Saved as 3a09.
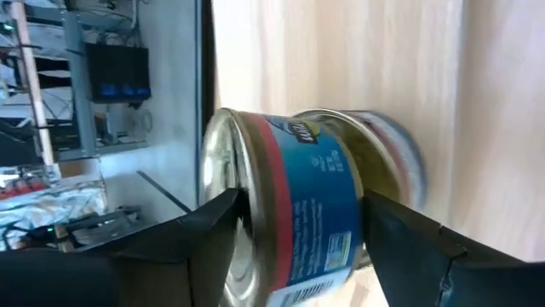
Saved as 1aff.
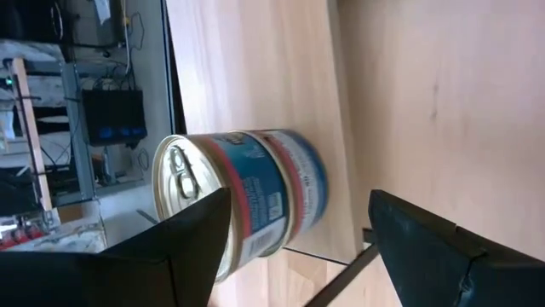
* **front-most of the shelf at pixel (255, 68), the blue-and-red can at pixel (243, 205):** the blue-and-red can
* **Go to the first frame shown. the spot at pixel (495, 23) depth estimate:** 0.5ft
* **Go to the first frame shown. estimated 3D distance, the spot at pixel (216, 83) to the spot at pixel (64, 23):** 8.7ft
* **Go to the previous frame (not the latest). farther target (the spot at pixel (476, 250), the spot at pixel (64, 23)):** the spot at pixel (64, 23)
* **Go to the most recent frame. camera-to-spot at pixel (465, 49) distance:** 0.5ft
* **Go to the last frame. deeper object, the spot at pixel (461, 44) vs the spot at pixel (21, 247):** the spot at pixel (21, 247)
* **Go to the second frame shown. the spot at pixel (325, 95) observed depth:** 0.6ft
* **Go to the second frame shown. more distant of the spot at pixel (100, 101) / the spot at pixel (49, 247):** the spot at pixel (49, 247)
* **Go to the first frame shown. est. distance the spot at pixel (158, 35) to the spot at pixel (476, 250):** 8.3ft
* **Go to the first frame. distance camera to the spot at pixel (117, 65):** 7.4ft
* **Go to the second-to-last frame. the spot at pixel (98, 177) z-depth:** 13.7ft
